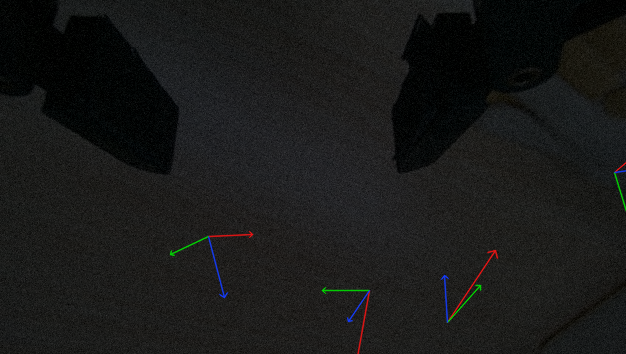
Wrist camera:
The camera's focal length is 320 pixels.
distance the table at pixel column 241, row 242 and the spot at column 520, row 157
roughly 208 mm
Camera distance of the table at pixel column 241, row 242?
Depth: 233 mm.
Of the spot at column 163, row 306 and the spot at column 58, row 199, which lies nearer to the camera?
It's the spot at column 58, row 199.
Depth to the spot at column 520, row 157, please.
Roughly 225 mm from the viewpoint.
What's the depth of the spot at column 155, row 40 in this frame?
Approximately 159 mm.
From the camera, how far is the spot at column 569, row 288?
Maybe 322 mm.
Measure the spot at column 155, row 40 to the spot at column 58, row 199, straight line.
Roughly 120 mm.
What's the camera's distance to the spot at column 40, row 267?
About 222 mm from the camera.
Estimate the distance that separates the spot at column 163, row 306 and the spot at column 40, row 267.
87 mm or so.
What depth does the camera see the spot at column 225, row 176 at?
Roughly 203 mm from the viewpoint.
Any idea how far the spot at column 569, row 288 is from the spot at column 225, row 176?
Around 354 mm.
